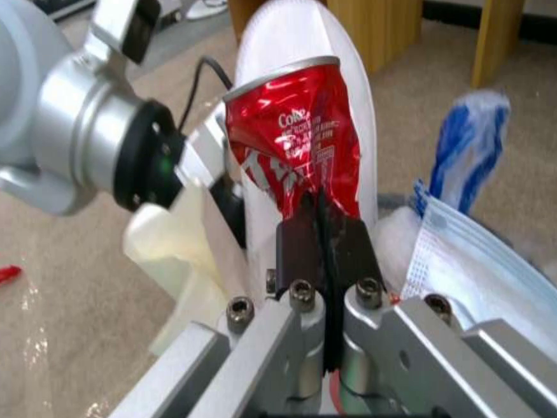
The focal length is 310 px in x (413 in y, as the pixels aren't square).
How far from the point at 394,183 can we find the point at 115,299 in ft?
2.08

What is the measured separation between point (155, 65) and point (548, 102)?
1.50 m

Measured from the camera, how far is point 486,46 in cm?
75.7

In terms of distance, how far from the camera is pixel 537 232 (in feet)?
1.73

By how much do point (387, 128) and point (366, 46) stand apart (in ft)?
0.79

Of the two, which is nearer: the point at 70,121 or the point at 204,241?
the point at 204,241

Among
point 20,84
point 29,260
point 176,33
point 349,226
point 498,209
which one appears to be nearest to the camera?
point 349,226

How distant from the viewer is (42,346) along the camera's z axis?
2.096ft

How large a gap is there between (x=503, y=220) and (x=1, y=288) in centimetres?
112.7

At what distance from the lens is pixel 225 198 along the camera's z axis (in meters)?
0.23

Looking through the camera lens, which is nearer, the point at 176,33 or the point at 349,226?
the point at 349,226

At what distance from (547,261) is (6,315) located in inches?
42.98

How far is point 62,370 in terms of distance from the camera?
1.951 feet

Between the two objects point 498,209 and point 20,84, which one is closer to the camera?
point 20,84

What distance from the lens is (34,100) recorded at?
21.5 cm

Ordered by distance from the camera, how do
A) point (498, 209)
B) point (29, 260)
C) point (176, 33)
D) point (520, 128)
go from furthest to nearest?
point (176, 33)
point (29, 260)
point (520, 128)
point (498, 209)

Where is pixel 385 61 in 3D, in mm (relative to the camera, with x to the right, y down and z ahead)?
(345, -356, 992)

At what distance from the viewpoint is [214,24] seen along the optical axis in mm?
1666

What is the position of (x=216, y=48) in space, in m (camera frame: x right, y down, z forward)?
(-0.282, -0.549, 1.431)

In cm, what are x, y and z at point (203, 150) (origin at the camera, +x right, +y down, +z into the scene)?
(-5.5, -3.2, 22.8)

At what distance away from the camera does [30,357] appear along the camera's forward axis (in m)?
0.63

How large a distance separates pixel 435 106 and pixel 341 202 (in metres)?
0.80

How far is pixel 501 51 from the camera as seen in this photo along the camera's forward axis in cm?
83.3
